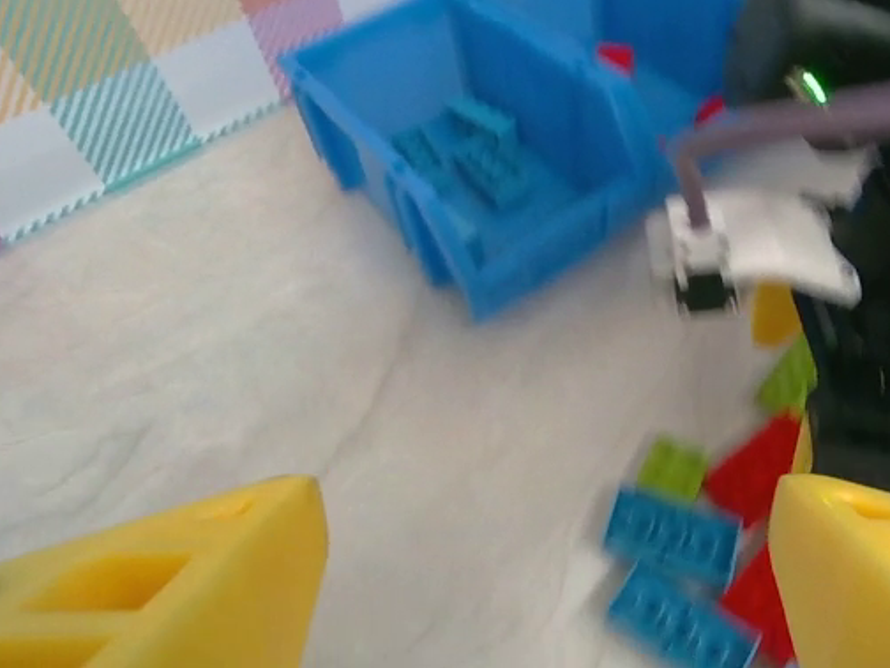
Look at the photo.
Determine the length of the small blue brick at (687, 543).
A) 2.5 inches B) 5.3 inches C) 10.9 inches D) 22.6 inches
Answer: A
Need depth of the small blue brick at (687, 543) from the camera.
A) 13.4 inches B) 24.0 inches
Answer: A
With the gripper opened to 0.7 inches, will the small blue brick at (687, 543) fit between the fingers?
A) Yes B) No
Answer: B
